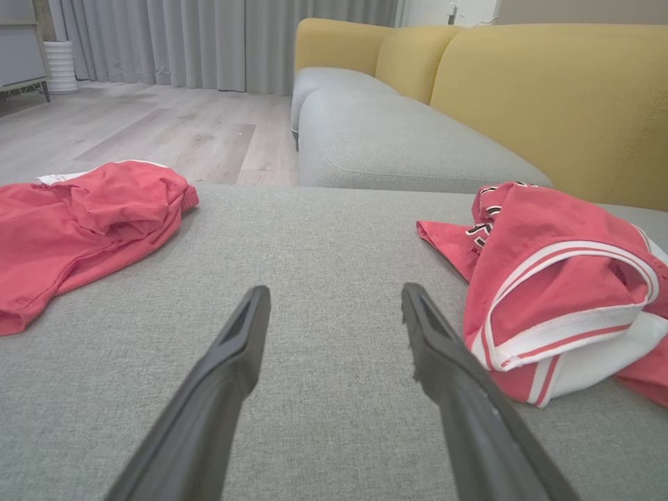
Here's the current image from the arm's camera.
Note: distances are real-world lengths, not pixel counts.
Question: Kindly provide the distance between point (126, 296) and point (635, 403). Reply in plain English.
Answer: ~37.5 cm

Question: Could you check which is nearer to the camera, point (337, 156) or point (284, 222)? Reply in plain English.
Answer: Pretty sure it's point (284, 222).

Question: What distance is there between point (157, 266) and point (22, 367)? Reply in plain English.
Answer: roughly 11.4 cm

Question: Which lies at a shorter distance from the camera: point (126, 296) or point (22, 367)? Reply in plain English.
Answer: Closer: point (22, 367)

Question: Could you tell me how far apart point (175, 424) and point (284, 222) really are? Reply in plain English.
Answer: Somewhere around 31.9 cm.

Question: Has point (157, 266) got more than 60 cm of space between it and the camera?
Answer: Nope

Question: Need depth of point (635, 403) from the camera. Reply in plain English.
Answer: Looks like 22.0 cm.

Question: If I'm looking through this camera, how far away is point (175, 424)? Reply in plain English.
Answer: That's 6.1 cm.

